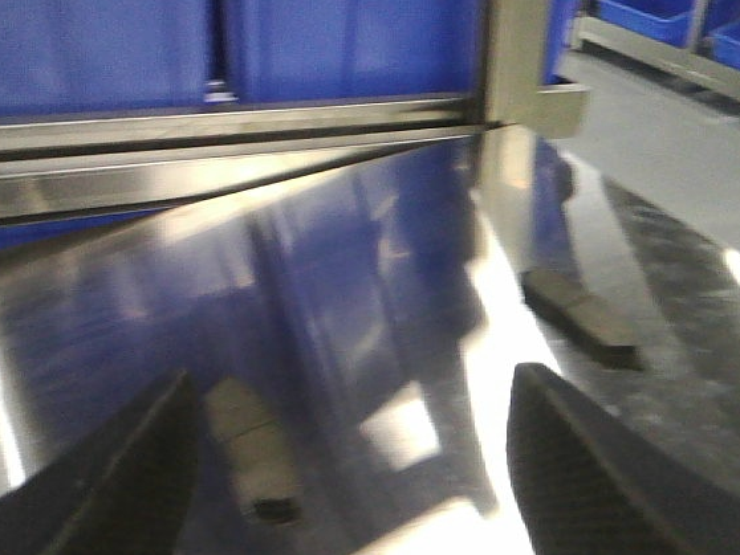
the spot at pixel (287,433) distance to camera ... 408mm
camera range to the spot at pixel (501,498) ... 371mm
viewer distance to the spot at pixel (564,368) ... 451mm
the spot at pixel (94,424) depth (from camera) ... 419mm
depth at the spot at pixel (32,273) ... 554mm
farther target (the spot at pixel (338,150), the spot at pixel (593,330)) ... the spot at pixel (338,150)
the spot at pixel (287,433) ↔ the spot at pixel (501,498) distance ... 131mm
